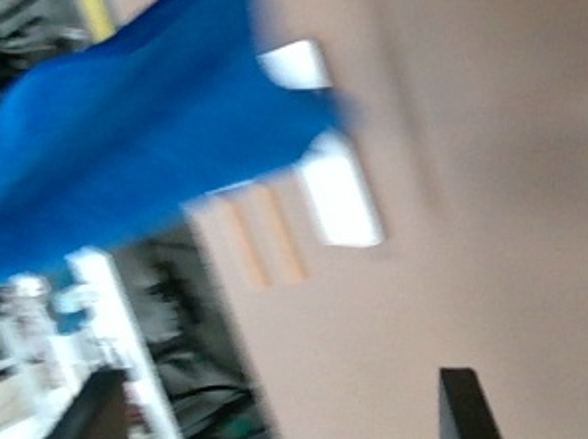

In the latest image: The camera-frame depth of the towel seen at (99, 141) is 27.5 cm.
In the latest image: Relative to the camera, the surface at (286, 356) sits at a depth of 122.2 cm.
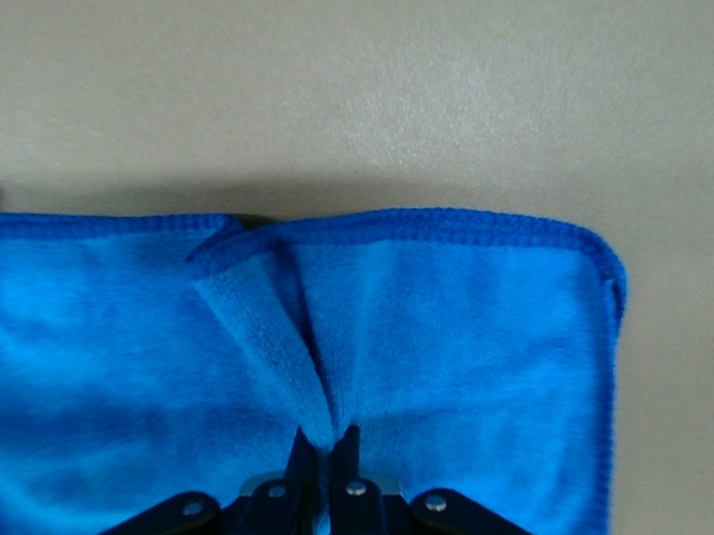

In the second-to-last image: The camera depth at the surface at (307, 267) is 103.5 cm.
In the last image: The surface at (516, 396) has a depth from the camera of 16.1 cm.
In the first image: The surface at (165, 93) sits 28.1 cm from the camera.
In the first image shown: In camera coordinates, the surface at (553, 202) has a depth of 60.0 cm.
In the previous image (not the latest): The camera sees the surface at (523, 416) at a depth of 75.1 cm.
